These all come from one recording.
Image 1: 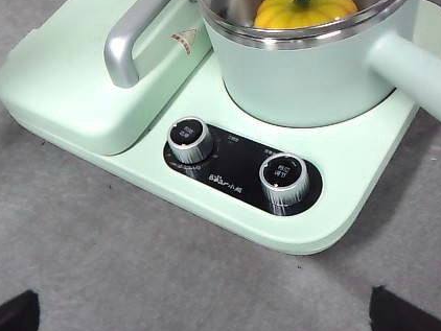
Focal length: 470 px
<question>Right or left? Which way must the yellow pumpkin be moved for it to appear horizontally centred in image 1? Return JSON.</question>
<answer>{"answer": "left"}</answer>
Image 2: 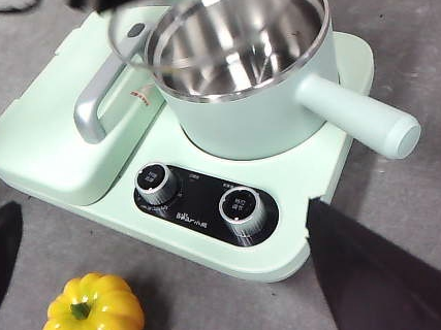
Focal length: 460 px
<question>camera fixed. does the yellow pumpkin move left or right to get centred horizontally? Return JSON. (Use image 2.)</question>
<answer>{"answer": "right"}</answer>
